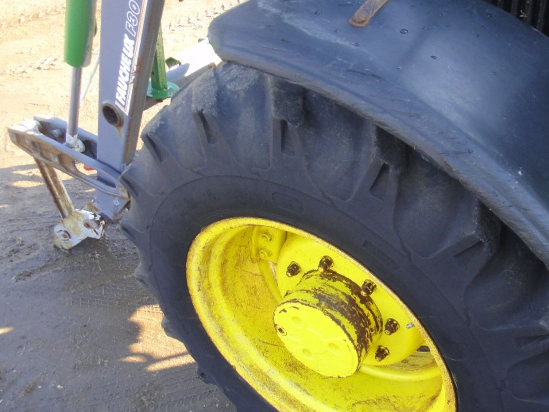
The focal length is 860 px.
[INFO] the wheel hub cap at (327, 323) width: 0.20 m.
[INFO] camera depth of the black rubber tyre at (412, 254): 1.46 m.
